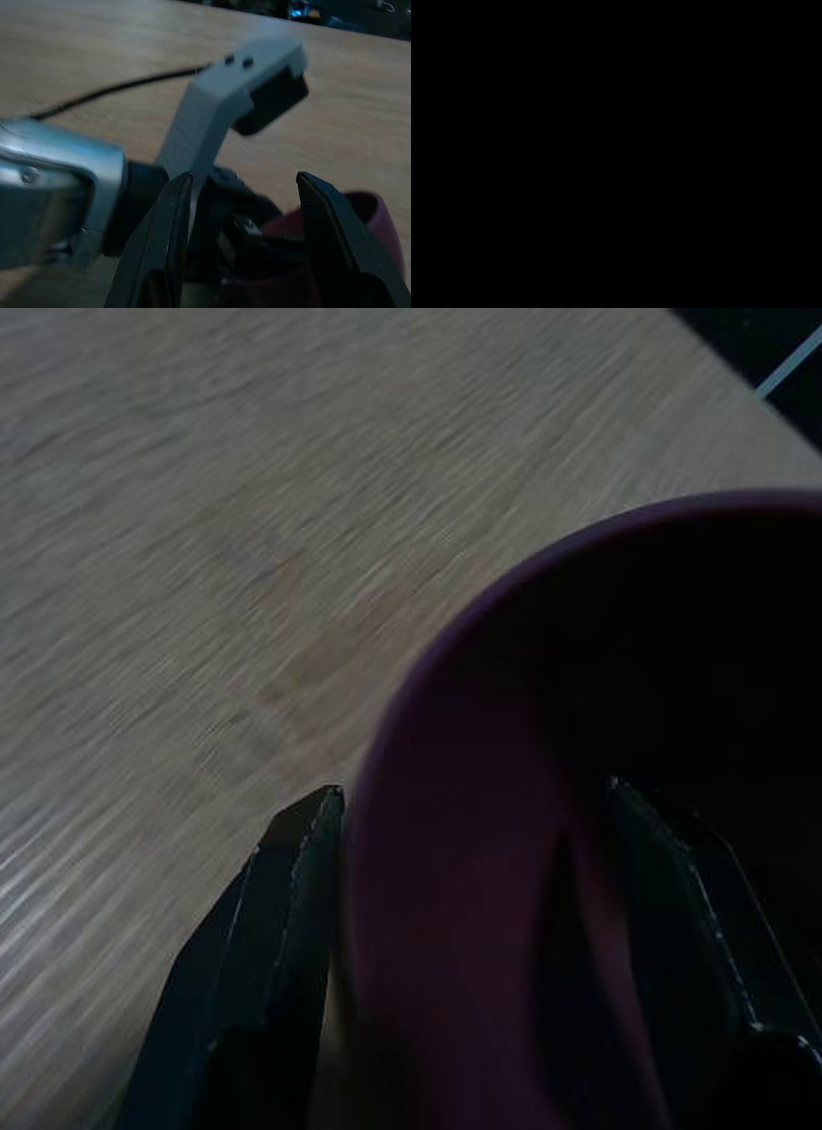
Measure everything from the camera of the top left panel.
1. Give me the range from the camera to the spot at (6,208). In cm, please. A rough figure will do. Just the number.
11
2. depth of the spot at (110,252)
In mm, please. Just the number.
142
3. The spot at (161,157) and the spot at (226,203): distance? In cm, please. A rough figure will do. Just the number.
5
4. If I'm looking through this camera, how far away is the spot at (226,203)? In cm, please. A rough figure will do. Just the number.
14
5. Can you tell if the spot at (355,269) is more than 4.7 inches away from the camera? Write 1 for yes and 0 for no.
0
